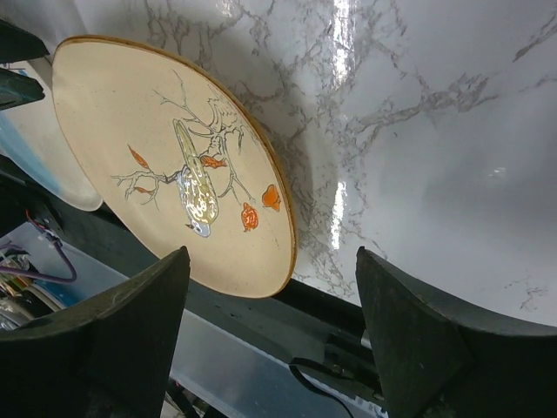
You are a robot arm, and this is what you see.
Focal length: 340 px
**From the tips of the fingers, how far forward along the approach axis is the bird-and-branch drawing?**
8 cm from the fingertips.

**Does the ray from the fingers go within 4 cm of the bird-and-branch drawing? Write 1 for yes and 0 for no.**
0

